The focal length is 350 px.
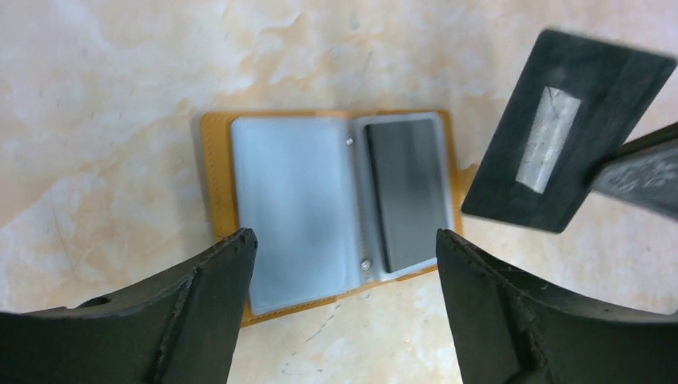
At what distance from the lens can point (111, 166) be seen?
5.79 inches

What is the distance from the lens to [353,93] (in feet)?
0.663

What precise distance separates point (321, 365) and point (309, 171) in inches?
4.22

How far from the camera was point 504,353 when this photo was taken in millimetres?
83

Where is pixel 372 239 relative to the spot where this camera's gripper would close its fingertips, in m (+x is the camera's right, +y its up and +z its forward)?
(0.015, -0.007, 0.045)

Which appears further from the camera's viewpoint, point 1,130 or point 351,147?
point 351,147

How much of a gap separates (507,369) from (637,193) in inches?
4.57

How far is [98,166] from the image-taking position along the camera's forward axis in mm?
145

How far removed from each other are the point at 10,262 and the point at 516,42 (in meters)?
0.332

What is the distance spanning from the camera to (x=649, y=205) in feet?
0.486

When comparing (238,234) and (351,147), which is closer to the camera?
(238,234)

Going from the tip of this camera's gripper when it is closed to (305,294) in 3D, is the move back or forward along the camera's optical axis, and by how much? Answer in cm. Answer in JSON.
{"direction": "forward", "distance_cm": 2.9}

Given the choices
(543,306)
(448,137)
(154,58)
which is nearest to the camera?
(543,306)

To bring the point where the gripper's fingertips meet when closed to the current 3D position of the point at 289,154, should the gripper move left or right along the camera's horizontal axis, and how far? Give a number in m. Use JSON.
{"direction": "left", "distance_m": 0.028}

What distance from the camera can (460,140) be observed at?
0.789ft

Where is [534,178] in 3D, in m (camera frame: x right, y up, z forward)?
(0.084, 0.006, 0.152)

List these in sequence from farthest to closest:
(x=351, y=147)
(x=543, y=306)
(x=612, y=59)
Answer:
(x=351, y=147) > (x=612, y=59) > (x=543, y=306)

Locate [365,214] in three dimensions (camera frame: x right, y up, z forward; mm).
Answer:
(12, -13, 193)

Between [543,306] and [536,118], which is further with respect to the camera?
[536,118]

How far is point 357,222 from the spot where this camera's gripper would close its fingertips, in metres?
0.044

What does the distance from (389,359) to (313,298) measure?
71mm

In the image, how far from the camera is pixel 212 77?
0.166 meters

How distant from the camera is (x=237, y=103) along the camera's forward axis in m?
0.172

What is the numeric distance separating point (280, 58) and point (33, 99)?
0.350 ft

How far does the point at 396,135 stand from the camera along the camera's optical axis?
0.202 metres

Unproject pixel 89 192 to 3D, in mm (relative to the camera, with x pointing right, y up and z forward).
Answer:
(-107, 0, 143)

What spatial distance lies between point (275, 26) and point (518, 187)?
5.74 inches
